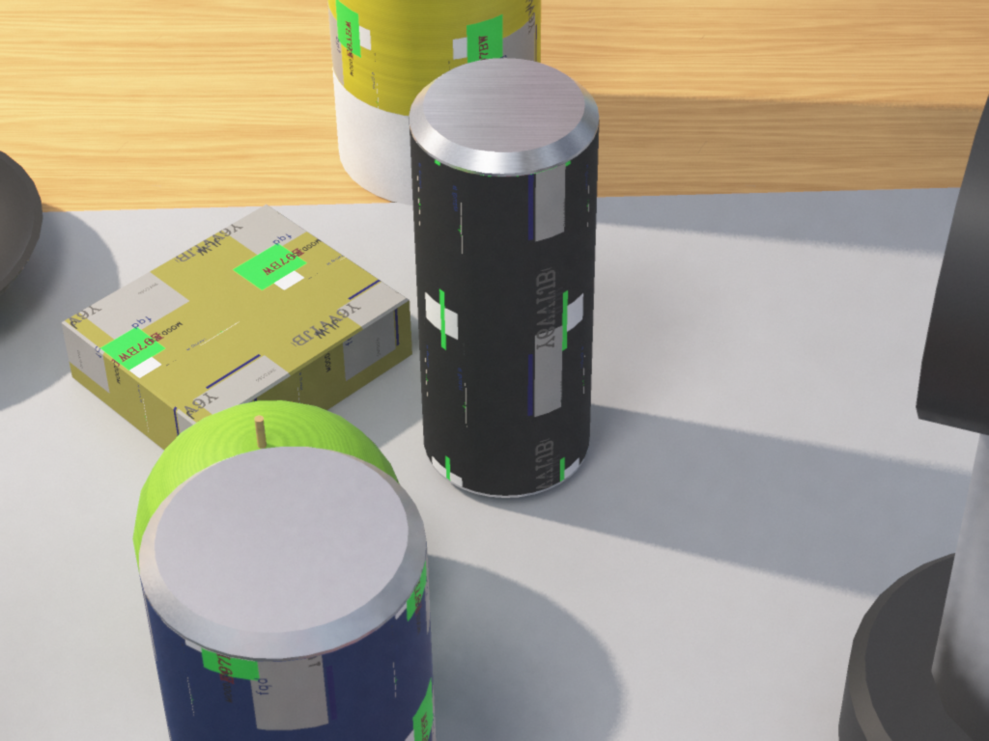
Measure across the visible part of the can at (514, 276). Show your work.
Real size ≈ 5.2 cm
Opposite edges: (416, 281), (594, 273)
Size in pixels = √((594 − 416)² + (281 − 273)²) = 178 px
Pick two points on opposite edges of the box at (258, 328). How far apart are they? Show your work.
Real size ≈ 9.3 cm
Opposite edges: (115, 411), (362, 269)
Size in pixels = √((362 − 115)² + (411 − 269)²) = 285 px
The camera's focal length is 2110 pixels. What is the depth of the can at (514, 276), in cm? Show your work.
Depth = focal length × real size ÷ size in pixels = 2110 × 5.2 ÷ 178 = 61.6 cm
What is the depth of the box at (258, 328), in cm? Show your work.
Depth = focal length × real size ÷ size in pixels = 2110 × 9.3 ÷ 285 = 68.9 cm
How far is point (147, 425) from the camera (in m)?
0.675
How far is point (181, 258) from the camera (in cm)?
70.7
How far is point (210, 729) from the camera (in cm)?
48.6
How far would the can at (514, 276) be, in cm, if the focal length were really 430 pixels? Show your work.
Depth = focal length × real size ÷ size in pixels = 430 × 5.2 ÷ 178 = 12.6 cm
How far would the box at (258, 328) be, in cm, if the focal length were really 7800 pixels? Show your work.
Depth = focal length × real size ÷ size in pixels = 7800 × 9.3 ÷ 285 = 254.5 cm
